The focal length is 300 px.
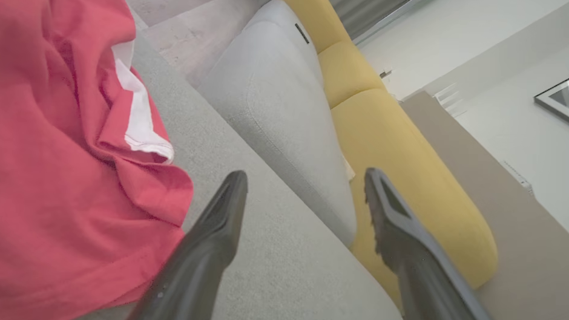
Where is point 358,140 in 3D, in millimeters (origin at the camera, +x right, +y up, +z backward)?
(339, 89, -1341)

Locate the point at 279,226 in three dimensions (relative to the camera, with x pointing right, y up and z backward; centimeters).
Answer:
(-0.5, -8.8, -39.5)

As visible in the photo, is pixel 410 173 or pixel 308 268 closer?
pixel 308 268

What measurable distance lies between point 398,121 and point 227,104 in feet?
2.947

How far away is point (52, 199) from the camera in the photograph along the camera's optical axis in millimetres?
148

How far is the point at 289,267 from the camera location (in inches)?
14.17

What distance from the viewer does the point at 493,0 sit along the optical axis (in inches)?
84.86

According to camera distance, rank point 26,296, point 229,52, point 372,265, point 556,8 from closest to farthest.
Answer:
1. point 26,296
2. point 372,265
3. point 229,52
4. point 556,8

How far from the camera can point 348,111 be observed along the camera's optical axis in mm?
1619

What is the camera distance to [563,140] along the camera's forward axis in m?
1.324

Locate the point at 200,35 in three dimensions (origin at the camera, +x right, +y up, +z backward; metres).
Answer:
(-0.424, 0.630, -1.501)

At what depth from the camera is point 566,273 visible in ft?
2.582

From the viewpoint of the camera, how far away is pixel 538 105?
5.098 feet

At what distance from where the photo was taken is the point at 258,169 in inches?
17.46

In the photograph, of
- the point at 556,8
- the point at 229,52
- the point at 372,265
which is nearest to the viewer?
the point at 372,265

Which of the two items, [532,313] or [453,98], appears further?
[453,98]

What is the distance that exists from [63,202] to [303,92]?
0.943 metres

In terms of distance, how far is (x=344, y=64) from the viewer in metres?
2.123

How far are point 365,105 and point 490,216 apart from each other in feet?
2.567

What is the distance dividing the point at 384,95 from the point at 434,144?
1.242 ft

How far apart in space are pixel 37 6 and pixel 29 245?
114 millimetres

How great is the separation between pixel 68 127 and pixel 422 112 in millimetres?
1860

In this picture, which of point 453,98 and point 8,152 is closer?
point 8,152
